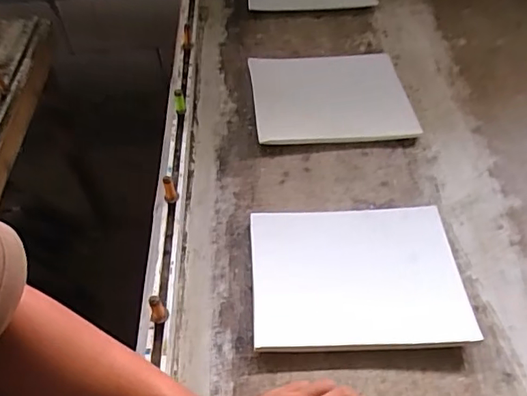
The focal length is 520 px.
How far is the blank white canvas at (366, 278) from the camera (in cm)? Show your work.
Edge pixels: (252, 285), (461, 276)
Real size ≈ 28.1 cm
Apparent size = sqrt((461 - 252)^2 + (285 - 276)^2) = 209 px
Depth = focal length * real size / apparent size = 520 * 28.1 / 209 = 69.9 cm
